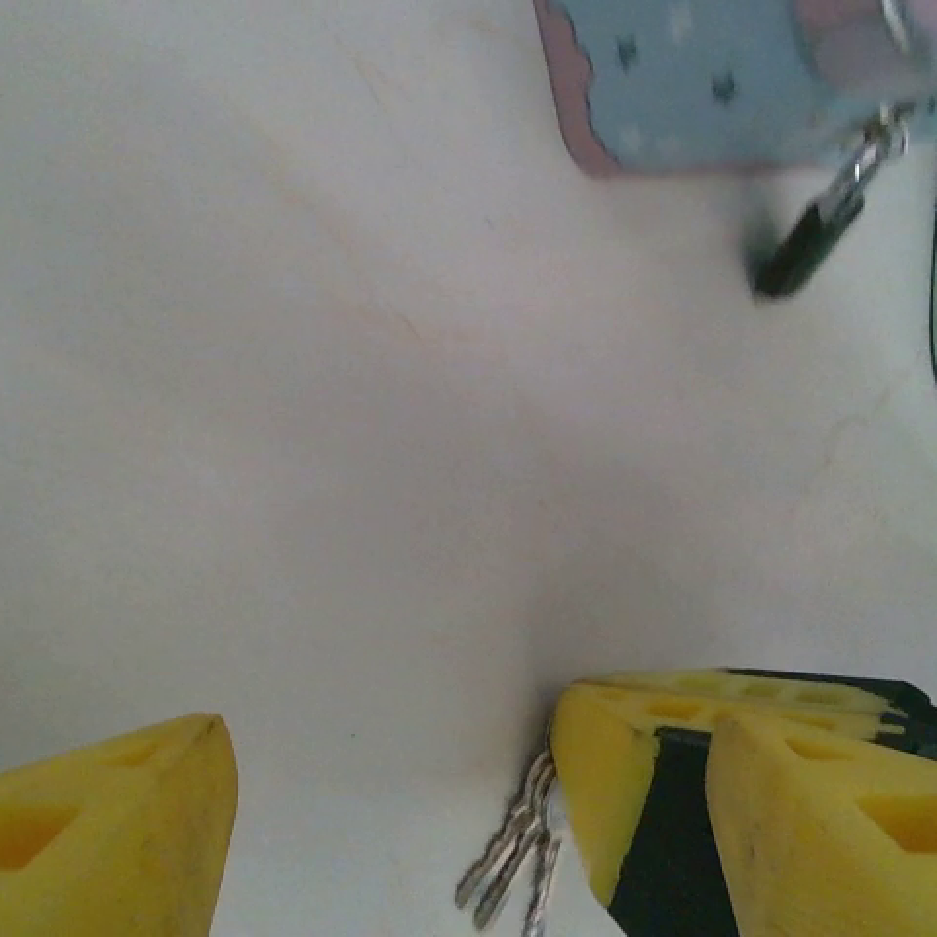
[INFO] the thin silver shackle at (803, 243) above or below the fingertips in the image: above
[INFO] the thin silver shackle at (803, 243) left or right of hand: right
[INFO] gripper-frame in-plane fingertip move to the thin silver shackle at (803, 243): 98 millimetres to the right / 30 millimetres up
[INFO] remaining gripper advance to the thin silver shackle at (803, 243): 163 millimetres
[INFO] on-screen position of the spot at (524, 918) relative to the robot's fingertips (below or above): below
